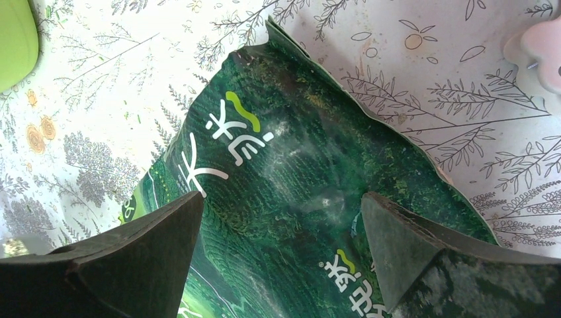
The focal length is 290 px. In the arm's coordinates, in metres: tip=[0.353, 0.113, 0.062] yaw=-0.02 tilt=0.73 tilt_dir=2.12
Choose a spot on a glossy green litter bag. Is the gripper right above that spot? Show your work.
Glossy green litter bag: at (279, 148)
Spot straight below the gripper: (285, 194)
Error right in the image: about -0.002 m
Error up in the image: about 0.026 m
Image right, in the arm's axes = (cos(yaw), sin(yaw)) = (cos(-0.02), sin(-0.02)) = (1.000, -0.020)
Image up, in the arm's axes = (-sin(yaw), cos(yaw)) = (0.020, 1.000)
Move = error right * image right + error up * image up = -0.002 * (1.000, -0.020) + 0.026 * (0.020, 1.000) = (-0.001, 0.026) m
Target = tip + move = (0.353, 0.113) + (-0.001, 0.026) = (0.352, 0.139) m
Length of the move = sqrt((-0.001)^2 + 0.026^2) = 0.026 m
Lined up (within 0.02 m)? 0.026 >= 0.02, so no
